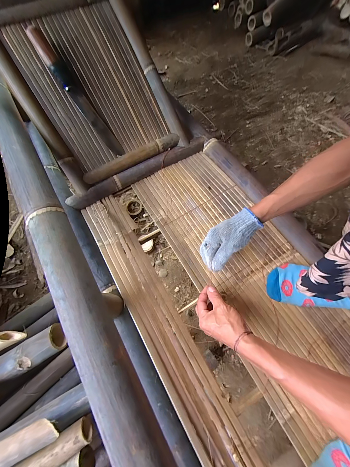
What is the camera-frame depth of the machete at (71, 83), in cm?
50.5
